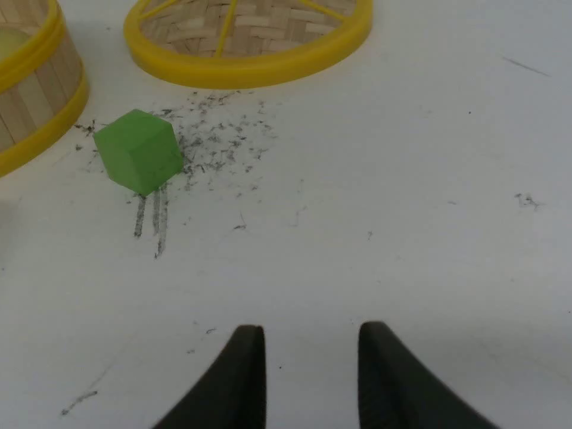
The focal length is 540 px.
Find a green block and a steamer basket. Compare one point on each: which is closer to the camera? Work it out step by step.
Green block: at (136, 143), depth ≈ 31.5 cm
Steamer basket: at (208, 43), depth ≈ 43.1 cm
Compare the depths: 31.5 < 43.1
Closer: green block
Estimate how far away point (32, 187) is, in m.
0.350
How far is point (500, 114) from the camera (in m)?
0.368
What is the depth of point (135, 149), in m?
0.313
